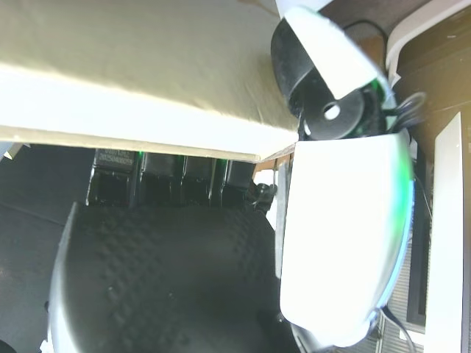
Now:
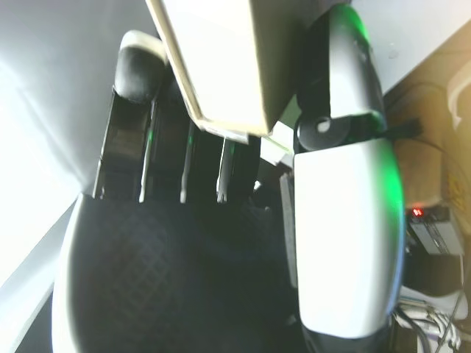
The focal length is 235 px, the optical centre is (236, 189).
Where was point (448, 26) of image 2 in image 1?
out of view
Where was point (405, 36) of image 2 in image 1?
out of view
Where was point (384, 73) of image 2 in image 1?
out of view
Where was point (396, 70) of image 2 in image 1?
out of view
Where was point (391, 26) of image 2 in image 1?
out of view
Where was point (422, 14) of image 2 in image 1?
out of view
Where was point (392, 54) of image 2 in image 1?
out of view
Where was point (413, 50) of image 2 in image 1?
out of view
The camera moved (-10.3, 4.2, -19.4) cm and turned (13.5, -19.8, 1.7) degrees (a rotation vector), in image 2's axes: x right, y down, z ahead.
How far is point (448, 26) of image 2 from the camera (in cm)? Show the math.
Same point in image 1: out of view, so can't triangulate
Depth by eye ≈ 28.2 cm
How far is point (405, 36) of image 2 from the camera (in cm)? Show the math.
Same point in image 1: out of view, so can't triangulate
Depth by eye ≈ 31.2 cm
